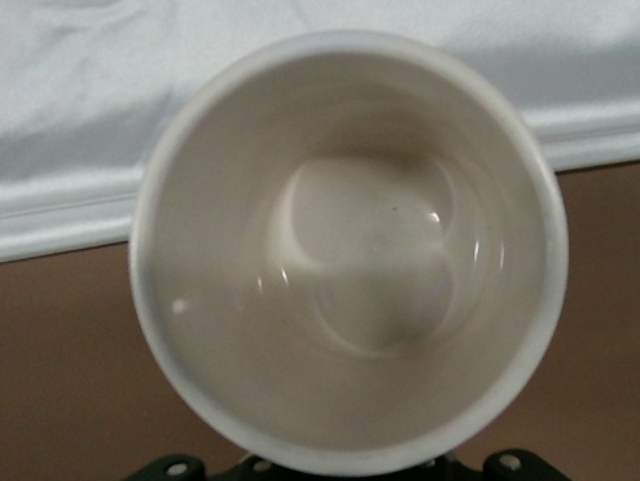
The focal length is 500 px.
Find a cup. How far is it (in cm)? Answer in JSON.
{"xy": [350, 239], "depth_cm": 18.4}
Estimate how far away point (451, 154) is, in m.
0.162
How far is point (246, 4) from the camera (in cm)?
23.1
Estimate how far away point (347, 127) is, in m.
0.161
